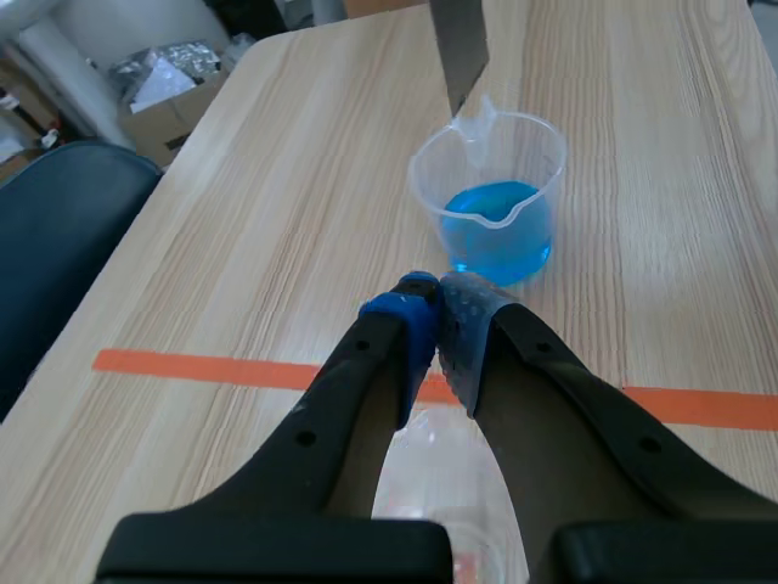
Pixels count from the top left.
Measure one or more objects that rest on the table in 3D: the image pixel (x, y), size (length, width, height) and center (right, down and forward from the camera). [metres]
1. clear plastic cup: [488, 184], [0.093, 0.086, 0.088], [0.071, -0.055, 0.321] m

